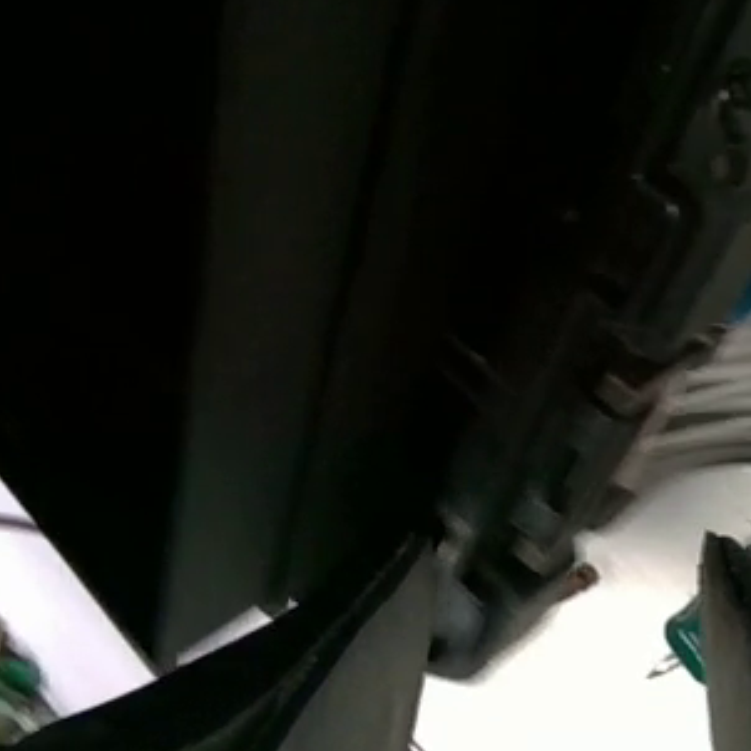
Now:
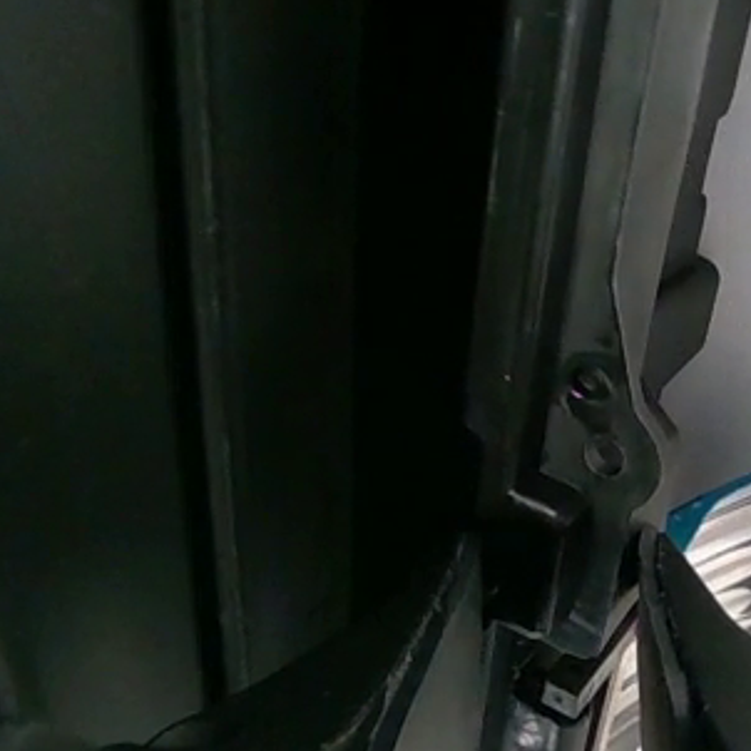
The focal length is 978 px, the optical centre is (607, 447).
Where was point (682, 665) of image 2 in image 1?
on the gripper
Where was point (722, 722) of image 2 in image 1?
on the gripper
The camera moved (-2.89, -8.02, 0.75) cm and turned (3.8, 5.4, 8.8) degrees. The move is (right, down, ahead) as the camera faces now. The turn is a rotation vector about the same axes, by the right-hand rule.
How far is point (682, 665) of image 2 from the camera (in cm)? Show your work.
In image 1: it moves with the camera, so can't triangulate
Estimated depth ≈ 9.3 cm
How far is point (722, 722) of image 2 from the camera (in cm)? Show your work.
In image 1: it moves with the camera, so can't triangulate
Estimated depth ≈ 7.8 cm
